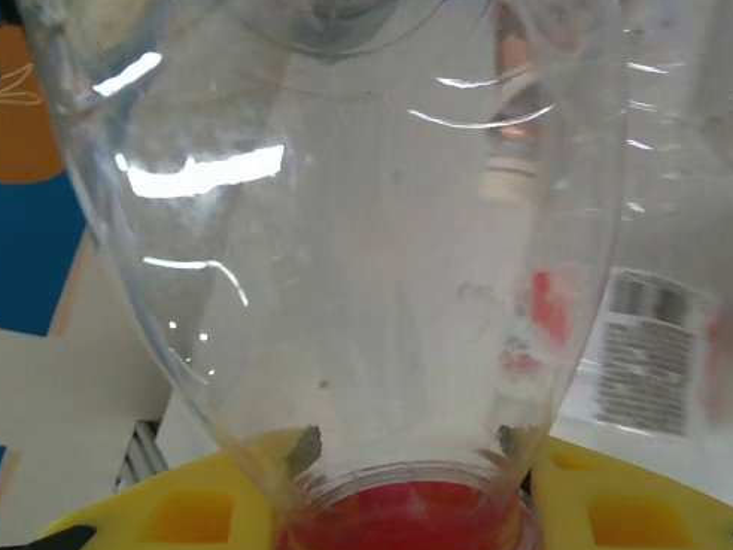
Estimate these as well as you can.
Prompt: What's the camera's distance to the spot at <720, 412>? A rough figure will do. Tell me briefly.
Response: It's about 0.19 m away.

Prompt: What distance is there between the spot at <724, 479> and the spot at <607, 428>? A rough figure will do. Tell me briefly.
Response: roughly 0.06 m

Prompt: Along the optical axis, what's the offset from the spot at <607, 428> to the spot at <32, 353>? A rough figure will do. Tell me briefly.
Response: The gap is 0.49 m.

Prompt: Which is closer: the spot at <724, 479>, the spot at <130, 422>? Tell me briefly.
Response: The spot at <724, 479> is the nearer one.

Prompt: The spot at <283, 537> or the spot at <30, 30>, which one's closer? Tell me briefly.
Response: I'd say the spot at <283, 537>.

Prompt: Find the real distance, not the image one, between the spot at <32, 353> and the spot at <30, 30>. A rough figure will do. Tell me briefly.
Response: approx 0.52 m

